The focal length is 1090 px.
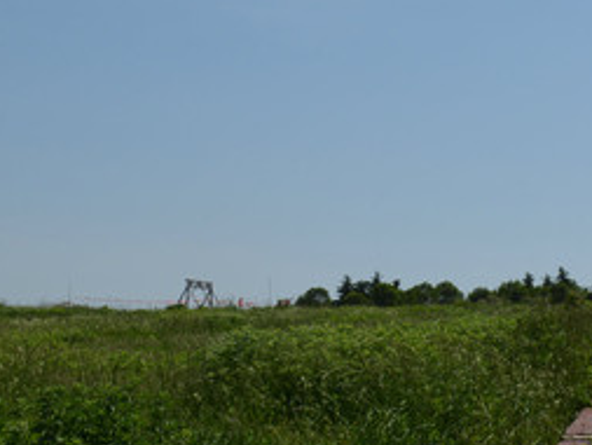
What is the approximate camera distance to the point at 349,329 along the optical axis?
13984mm

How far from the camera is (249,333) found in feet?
39.3

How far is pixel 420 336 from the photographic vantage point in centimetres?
1183

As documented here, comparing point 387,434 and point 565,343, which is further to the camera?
point 565,343

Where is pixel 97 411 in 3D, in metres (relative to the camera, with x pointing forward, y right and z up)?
(6.35, -1.12, -1.06)

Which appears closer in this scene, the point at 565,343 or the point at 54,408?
the point at 54,408

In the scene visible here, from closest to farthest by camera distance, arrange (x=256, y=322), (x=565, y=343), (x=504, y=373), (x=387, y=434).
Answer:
(x=387, y=434), (x=504, y=373), (x=565, y=343), (x=256, y=322)

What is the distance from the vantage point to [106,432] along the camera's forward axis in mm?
6107

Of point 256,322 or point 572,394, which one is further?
point 256,322

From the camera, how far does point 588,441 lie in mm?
7094

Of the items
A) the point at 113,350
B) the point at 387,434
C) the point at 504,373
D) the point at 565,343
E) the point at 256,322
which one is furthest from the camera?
the point at 256,322

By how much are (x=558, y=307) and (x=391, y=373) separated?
9.64 m

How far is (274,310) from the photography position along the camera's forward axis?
33.3 m

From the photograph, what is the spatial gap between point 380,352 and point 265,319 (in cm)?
1583

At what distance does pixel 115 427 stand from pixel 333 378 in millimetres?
2815

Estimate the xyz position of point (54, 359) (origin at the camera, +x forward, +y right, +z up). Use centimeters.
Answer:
(1231, -264, -149)

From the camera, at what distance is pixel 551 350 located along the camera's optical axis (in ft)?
35.9

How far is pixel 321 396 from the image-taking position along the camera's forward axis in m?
8.31

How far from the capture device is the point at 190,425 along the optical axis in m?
6.91

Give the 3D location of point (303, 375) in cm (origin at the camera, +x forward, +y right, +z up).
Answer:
(885, 7, -122)

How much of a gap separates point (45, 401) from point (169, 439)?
1.20m

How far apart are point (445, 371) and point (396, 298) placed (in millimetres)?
45057

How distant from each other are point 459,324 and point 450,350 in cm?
456
